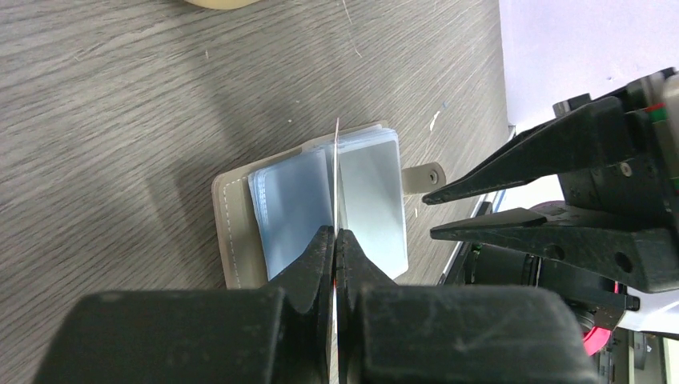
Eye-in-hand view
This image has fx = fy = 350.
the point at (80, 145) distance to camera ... 10.6 cm.
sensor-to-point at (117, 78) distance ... 11.3 cm.
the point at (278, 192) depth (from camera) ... 14.1 cm.
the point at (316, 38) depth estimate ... 18.8 cm.
